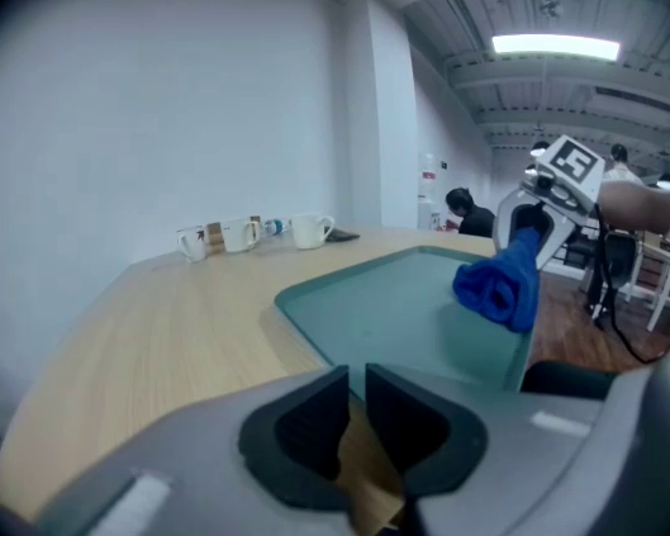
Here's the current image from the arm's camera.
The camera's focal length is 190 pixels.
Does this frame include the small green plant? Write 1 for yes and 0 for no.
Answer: 0
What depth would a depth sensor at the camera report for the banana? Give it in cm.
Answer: Banana not visible.
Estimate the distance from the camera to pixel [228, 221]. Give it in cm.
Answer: About 51.5 cm.
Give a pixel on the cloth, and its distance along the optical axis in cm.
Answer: [499, 287], 14.0 cm
